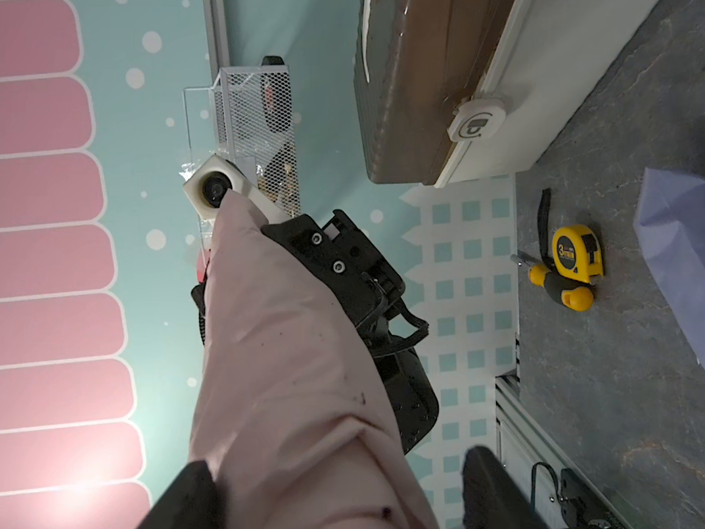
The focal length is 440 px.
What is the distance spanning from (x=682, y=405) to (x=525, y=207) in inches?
11.83

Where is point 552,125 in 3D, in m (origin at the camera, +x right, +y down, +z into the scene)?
(0.223, -0.146, 0.499)

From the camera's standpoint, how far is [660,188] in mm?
334

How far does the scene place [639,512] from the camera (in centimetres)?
47.1

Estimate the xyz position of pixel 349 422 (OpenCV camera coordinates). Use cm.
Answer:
(-0.1, 3.3, 10.1)

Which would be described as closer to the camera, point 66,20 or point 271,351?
point 271,351

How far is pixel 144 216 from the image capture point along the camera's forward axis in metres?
0.68

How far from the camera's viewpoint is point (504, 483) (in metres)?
0.08

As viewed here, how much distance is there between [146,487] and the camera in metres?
0.77

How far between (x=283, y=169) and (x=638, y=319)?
1.354 ft

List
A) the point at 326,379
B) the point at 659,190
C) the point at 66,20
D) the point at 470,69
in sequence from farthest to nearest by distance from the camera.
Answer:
the point at 66,20, the point at 470,69, the point at 659,190, the point at 326,379

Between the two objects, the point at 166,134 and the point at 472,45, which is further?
the point at 166,134

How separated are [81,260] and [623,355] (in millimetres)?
750

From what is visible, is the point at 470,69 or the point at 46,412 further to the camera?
the point at 46,412

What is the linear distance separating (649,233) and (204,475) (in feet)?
1.18

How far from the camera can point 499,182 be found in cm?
73.1

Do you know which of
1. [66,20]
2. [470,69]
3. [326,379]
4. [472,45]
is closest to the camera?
[326,379]

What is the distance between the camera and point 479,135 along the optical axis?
0.45 metres

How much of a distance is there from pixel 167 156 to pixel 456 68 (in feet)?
1.55

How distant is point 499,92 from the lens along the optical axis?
41.3cm

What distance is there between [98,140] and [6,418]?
18.33 inches

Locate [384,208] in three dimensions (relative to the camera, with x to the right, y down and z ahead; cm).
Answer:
(5.1, -8.7, 72.1)

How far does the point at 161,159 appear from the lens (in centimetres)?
66.9
